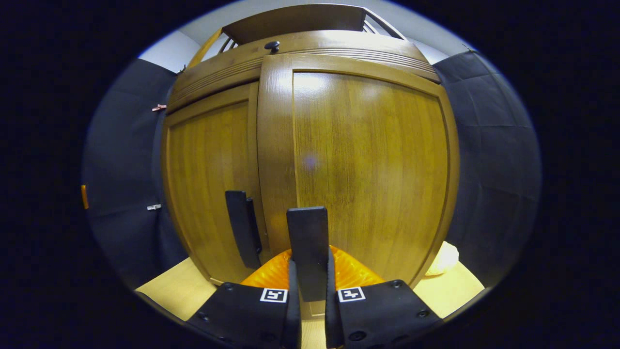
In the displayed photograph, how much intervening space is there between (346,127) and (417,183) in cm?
12.2

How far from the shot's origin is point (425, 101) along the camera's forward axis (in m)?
0.138

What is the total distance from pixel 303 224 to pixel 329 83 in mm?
152

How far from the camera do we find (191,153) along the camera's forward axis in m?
0.212

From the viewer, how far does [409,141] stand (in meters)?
0.152

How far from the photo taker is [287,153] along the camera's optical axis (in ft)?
0.449

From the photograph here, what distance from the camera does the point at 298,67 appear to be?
12.1 centimetres

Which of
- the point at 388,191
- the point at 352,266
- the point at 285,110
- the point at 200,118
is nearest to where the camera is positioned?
the point at 352,266

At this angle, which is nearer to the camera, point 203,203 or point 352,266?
point 352,266

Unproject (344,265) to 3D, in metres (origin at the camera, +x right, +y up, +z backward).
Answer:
(0.024, -0.073, -0.095)

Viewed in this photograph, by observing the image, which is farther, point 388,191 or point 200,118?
point 200,118

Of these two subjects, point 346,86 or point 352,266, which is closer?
point 352,266

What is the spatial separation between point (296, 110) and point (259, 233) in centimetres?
20.5

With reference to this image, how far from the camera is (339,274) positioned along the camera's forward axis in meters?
0.084

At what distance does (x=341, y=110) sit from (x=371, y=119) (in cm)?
3.4

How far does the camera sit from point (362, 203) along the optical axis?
0.163m

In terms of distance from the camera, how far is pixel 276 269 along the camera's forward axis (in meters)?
0.093

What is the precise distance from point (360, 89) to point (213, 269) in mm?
489

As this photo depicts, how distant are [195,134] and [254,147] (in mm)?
129

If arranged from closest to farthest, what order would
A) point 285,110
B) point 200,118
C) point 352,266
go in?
point 352,266
point 285,110
point 200,118

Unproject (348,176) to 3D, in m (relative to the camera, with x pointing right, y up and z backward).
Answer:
(0.038, 0.002, -0.156)

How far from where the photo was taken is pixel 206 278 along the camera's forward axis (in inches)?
11.27

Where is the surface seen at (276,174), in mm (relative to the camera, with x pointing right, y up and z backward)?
(-32, 4, -140)
